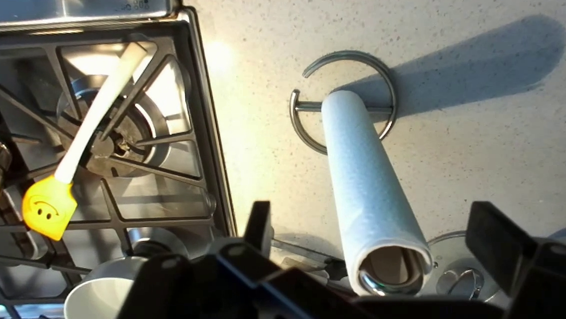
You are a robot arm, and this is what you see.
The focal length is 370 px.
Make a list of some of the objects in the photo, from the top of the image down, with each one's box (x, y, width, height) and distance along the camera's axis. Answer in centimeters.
yellow silicone spatula: [22, 42, 125, 198], 48.6 cm
paper towel roll: [321, 90, 112, 205], 21.0 cm

